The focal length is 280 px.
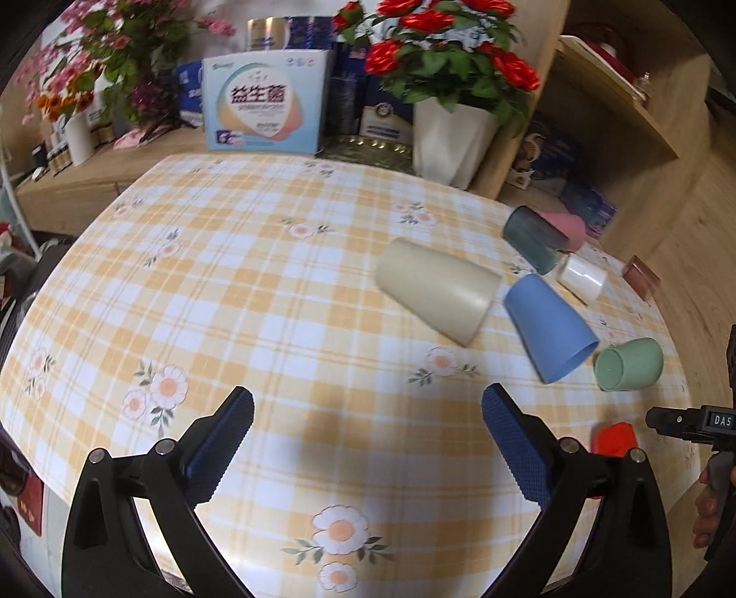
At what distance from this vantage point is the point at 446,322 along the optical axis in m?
0.236

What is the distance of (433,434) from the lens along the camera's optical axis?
204 millimetres

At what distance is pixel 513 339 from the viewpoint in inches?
10.94

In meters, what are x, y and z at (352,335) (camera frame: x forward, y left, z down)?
(0.250, 0.012, 0.026)

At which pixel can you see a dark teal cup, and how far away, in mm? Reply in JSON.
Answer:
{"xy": [533, 240], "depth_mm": 353}

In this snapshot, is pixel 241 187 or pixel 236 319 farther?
pixel 241 187

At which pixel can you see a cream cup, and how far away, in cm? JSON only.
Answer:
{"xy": [436, 291], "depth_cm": 23.3}

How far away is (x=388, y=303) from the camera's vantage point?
0.279 m

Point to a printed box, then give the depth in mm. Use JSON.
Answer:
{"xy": [263, 105], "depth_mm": 447}

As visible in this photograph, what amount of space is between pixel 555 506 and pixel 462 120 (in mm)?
501

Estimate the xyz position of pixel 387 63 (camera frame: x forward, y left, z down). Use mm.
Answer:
(307, -31, -361)

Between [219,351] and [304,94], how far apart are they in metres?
0.504

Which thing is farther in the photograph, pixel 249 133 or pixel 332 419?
pixel 249 133

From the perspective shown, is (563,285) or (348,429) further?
(563,285)

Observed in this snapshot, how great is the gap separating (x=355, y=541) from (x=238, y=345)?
0.594ft

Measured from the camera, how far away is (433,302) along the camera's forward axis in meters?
0.238

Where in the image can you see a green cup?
[627,362]

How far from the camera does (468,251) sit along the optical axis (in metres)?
0.360

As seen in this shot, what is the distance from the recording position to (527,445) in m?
0.069

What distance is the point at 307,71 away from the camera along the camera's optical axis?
0.393 metres

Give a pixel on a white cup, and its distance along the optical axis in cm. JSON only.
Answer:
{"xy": [582, 276], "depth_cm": 32.1}

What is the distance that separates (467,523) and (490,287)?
0.191 metres

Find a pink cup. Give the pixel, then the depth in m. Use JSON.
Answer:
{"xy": [569, 225], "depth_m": 0.382}
